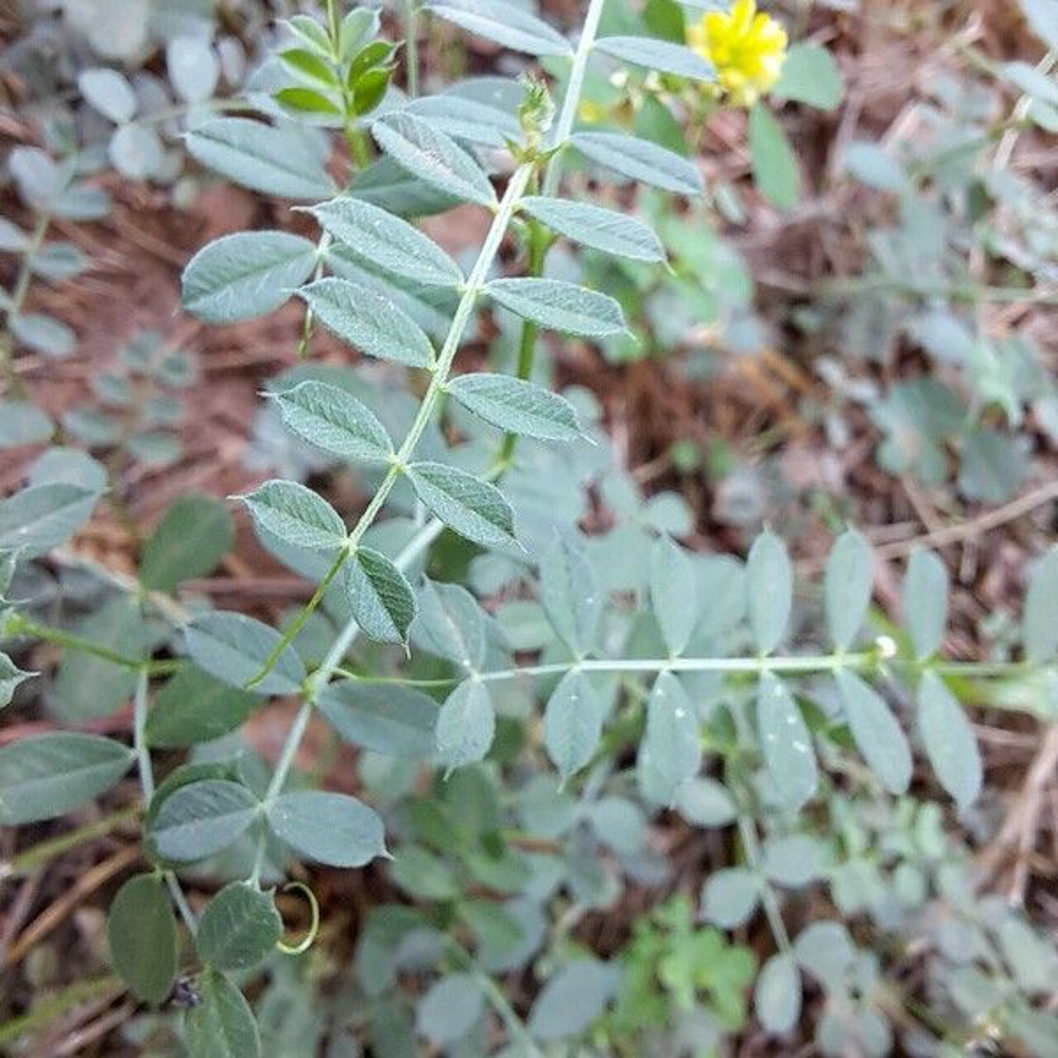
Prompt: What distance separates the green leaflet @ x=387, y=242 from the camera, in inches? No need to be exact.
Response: 7

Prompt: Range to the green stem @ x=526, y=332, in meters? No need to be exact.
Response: 0.20

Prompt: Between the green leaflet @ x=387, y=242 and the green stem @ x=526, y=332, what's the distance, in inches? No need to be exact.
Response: 1

